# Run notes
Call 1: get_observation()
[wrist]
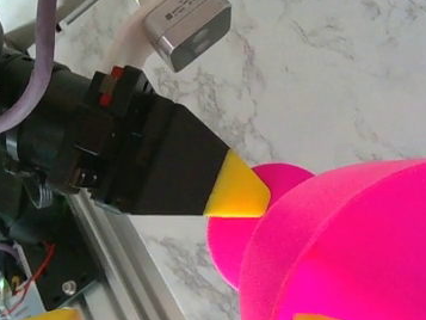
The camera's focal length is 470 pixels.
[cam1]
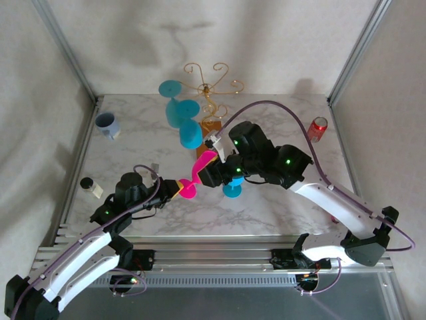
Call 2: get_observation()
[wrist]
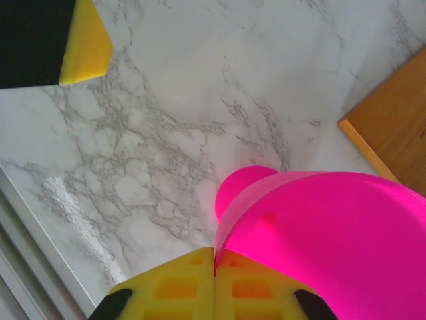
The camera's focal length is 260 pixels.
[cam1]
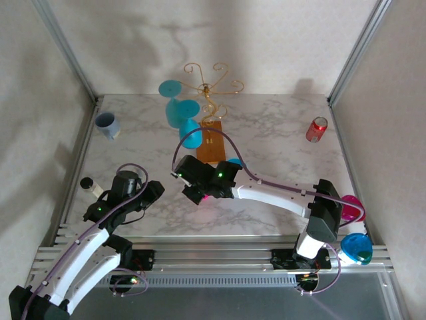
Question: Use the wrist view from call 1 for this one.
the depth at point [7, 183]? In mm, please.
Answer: 394 mm

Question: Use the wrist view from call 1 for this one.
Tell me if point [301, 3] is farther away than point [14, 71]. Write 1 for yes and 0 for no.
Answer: 1

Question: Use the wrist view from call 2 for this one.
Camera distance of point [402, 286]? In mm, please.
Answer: 117 mm

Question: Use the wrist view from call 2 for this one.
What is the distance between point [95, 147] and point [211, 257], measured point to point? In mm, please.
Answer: 203 mm

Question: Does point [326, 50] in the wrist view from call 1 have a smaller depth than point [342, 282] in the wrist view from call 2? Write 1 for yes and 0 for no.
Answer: 0

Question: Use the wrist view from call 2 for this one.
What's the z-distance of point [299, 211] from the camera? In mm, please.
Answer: 131 mm

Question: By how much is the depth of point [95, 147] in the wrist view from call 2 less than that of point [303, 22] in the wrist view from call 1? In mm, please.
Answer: 244 mm

